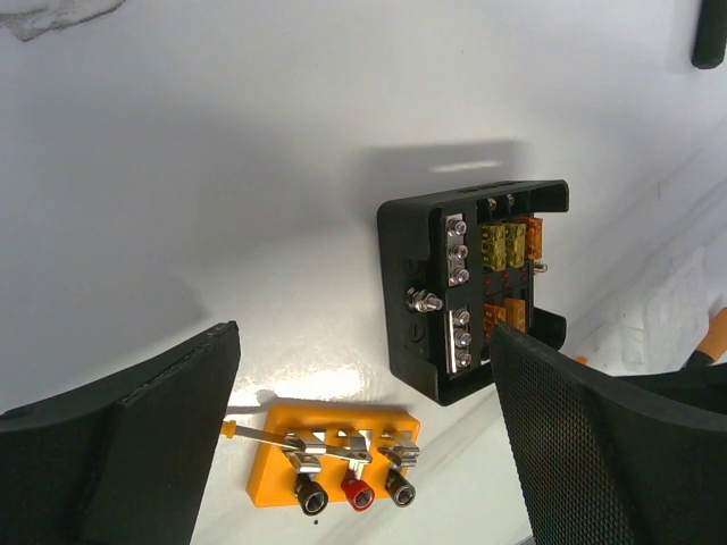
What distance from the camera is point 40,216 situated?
12.8 cm

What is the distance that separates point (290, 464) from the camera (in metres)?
0.18

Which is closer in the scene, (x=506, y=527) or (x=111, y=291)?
(x=111, y=291)

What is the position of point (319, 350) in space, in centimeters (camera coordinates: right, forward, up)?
(-1.8, 18.8, -3.2)

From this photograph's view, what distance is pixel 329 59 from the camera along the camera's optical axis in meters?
0.17

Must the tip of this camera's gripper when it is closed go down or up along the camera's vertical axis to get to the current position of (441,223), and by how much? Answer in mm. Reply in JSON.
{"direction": "up", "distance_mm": 38}

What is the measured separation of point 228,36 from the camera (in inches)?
5.79

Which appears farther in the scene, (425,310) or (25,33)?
(425,310)

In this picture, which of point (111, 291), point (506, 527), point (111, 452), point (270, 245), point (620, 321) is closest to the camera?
point (111, 452)

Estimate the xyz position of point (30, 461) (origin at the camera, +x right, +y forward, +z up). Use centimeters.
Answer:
(-4.6, 6.0, -2.6)

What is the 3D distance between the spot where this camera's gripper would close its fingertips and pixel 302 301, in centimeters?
3.5

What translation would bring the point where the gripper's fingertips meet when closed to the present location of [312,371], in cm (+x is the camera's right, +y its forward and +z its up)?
(-1.5, 3.8, -2.3)

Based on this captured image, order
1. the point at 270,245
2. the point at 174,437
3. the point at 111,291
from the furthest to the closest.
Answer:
the point at 270,245
the point at 111,291
the point at 174,437

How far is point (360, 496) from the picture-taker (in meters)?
0.19

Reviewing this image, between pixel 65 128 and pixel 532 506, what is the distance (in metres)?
0.17

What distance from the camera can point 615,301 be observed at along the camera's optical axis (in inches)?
12.28

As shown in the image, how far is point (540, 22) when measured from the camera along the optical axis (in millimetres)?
224

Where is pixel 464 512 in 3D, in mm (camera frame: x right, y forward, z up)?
(60, 262, -141)

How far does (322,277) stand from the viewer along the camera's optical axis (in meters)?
0.18

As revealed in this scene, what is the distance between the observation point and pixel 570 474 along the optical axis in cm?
9.1

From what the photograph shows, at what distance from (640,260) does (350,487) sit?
26.5 centimetres

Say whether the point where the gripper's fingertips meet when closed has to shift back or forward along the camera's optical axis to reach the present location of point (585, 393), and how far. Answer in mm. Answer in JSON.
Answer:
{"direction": "back", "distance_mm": 64}

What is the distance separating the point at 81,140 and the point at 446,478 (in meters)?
0.23

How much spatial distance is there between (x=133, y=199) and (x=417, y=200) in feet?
0.34

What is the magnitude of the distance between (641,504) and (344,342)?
13.6cm

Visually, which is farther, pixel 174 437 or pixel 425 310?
pixel 425 310

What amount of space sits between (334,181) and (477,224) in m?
0.06
